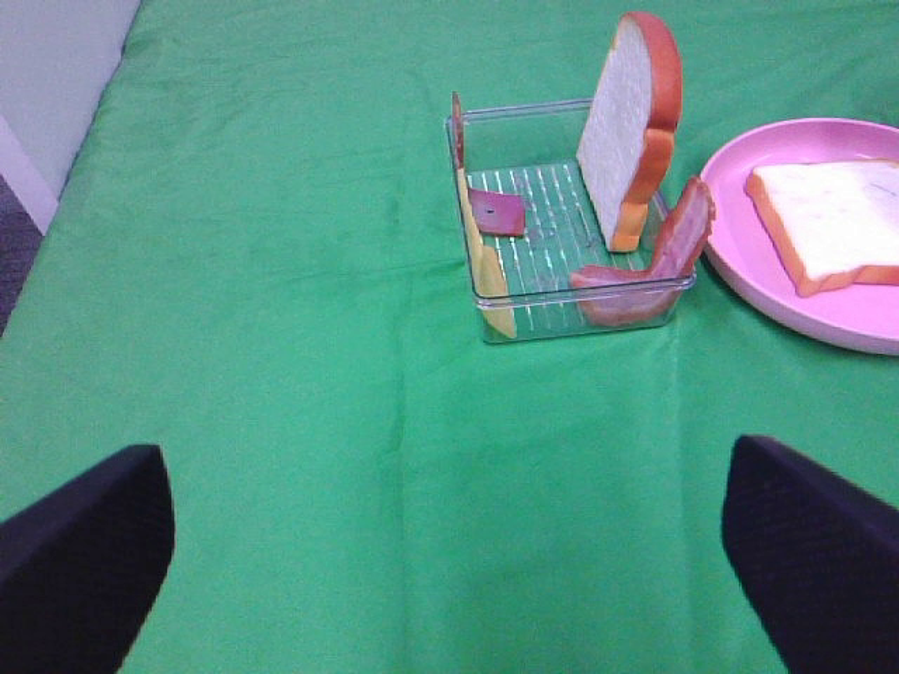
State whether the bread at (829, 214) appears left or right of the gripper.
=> right
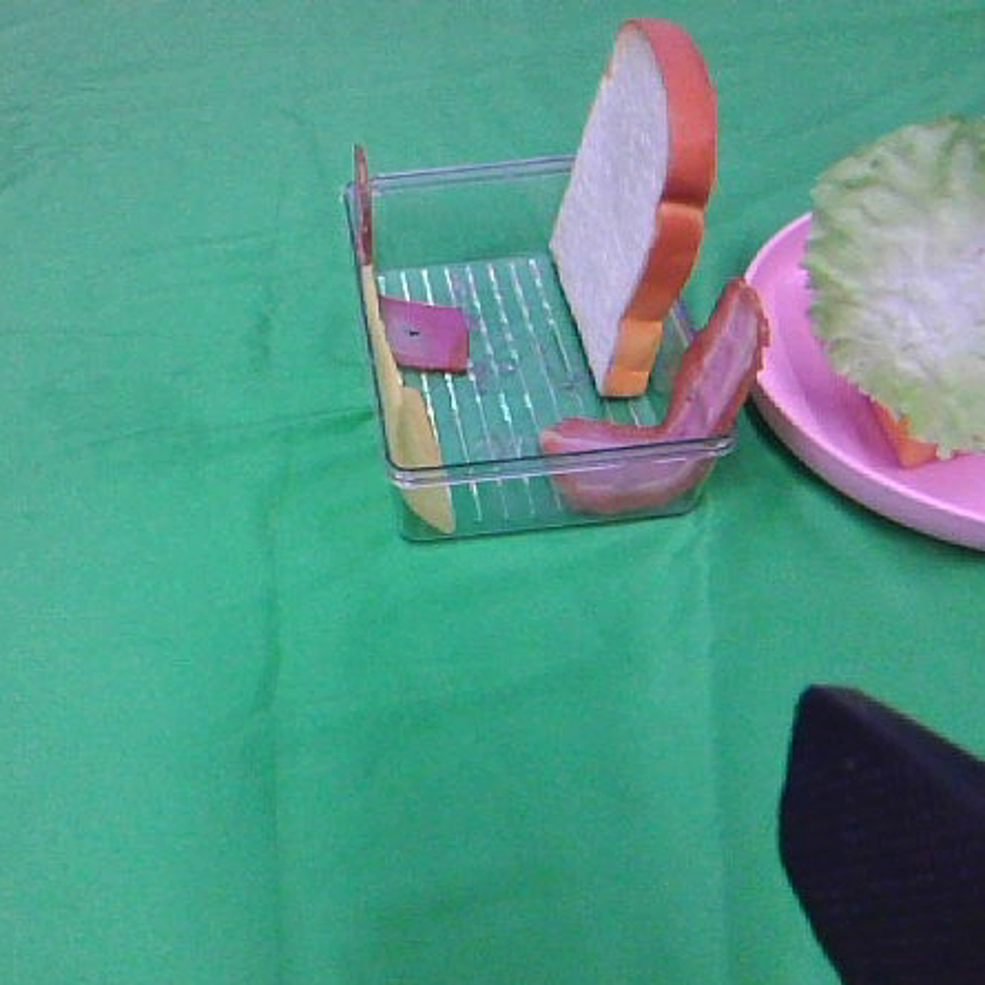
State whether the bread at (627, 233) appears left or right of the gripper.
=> right
